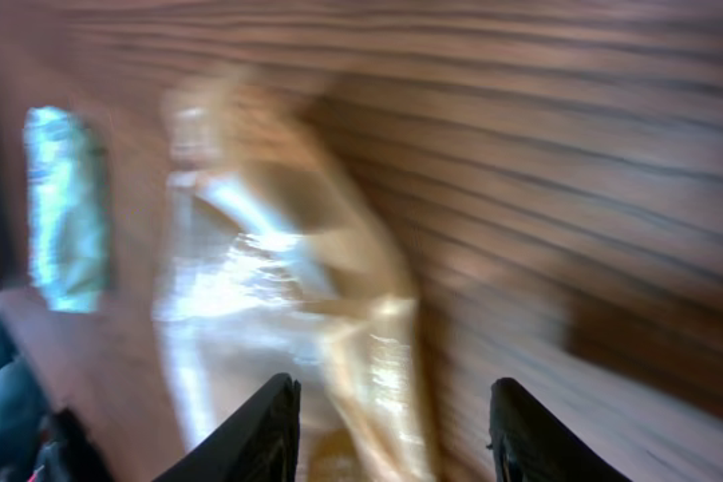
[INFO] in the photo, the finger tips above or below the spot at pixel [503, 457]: above
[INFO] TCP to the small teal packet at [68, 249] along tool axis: 17.0 cm
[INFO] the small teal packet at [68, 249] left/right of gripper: left
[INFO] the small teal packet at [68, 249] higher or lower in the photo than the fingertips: higher
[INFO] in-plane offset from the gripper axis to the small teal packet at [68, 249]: left 21.3 cm, down 4.7 cm
